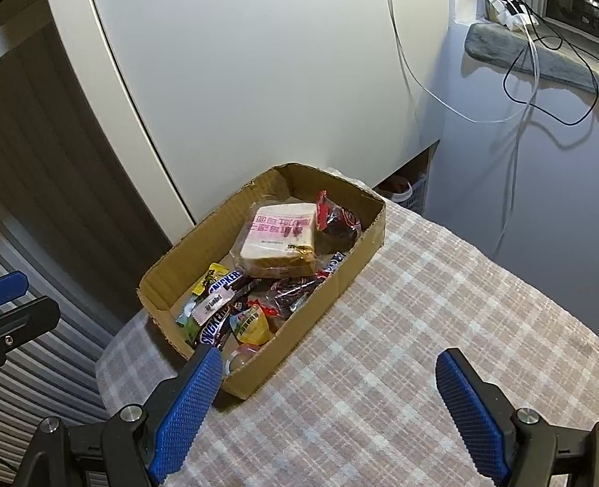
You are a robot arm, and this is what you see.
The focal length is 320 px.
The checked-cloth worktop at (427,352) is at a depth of 28cm.
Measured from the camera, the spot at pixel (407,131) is 61cm away.
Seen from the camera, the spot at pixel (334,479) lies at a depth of 21cm.
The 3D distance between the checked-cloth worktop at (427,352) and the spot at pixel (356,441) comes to 11cm.
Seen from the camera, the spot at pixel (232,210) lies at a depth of 39cm.
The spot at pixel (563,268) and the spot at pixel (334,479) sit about 75cm from each other.
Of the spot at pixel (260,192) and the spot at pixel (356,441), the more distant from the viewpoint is the spot at pixel (260,192).
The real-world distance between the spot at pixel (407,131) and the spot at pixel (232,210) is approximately 43cm.
